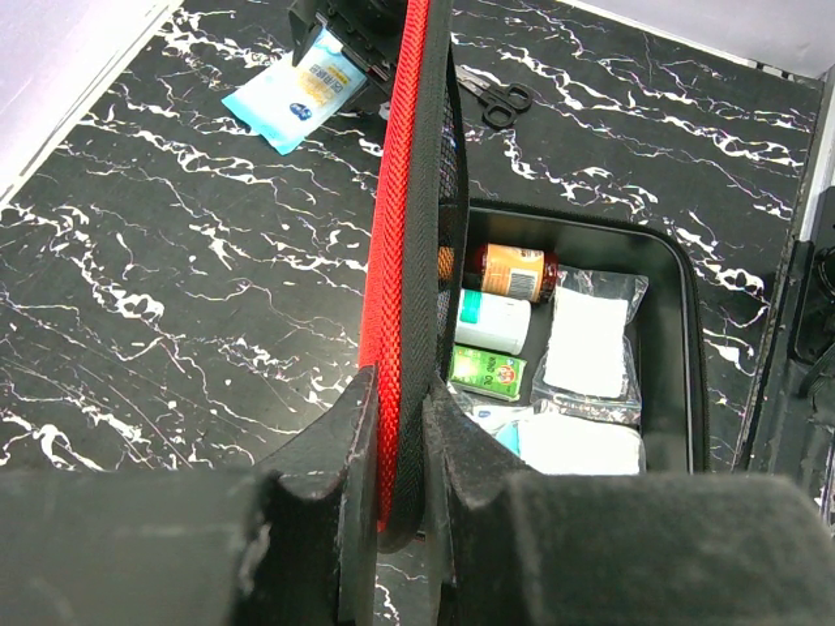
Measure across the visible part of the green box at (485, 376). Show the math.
Physical size ≈ 3.5 cm
Edge pixels: (482, 394), (490, 352)
Apparent size = √((490 − 482)² + (394 − 352)²) = 43 px
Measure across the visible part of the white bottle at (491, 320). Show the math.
Physical size ≈ 4.3 cm
Edge pixels: (486, 348), (497, 296)
Apparent size = √((497 − 486)² + (348 − 296)²) = 53 px
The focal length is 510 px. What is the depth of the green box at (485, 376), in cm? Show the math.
Depth = focal length × physical size / apparent size = 510 × 3.5 / 43 = 41.5 cm
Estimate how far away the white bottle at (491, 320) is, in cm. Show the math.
Depth = focal length × physical size / apparent size = 510 × 4.3 / 53 = 41.4 cm
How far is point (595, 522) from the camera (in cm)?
3.2
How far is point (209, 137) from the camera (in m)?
0.522
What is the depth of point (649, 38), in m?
0.586
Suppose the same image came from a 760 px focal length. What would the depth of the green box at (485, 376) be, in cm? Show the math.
Depth = focal length × physical size / apparent size = 760 × 3.5 / 43 = 61.9 cm
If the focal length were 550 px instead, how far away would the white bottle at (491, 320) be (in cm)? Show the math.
Depth = focal length × physical size / apparent size = 550 × 4.3 / 53 = 44.6 cm
